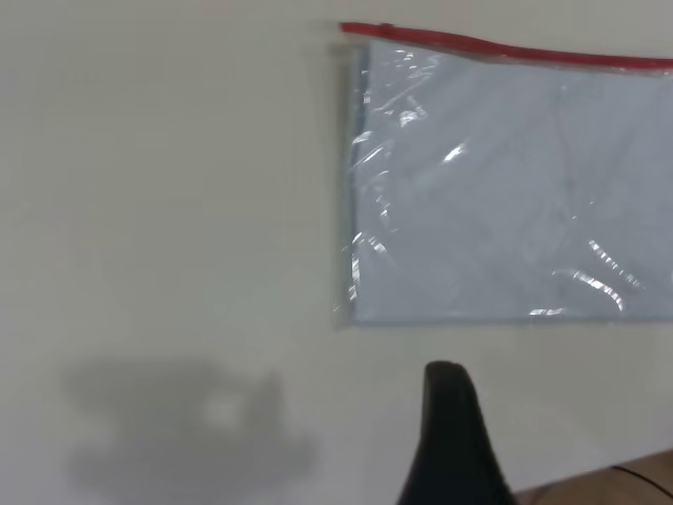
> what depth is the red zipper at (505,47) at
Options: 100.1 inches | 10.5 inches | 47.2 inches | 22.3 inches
22.3 inches
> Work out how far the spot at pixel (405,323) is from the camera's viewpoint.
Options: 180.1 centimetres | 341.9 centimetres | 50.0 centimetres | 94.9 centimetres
50.0 centimetres
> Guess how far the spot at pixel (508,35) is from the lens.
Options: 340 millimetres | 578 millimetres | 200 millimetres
578 millimetres
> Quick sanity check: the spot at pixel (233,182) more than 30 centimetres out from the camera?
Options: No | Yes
Yes
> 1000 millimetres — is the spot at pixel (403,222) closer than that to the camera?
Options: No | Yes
Yes
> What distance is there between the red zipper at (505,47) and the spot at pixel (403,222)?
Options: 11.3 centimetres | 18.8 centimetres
18.8 centimetres
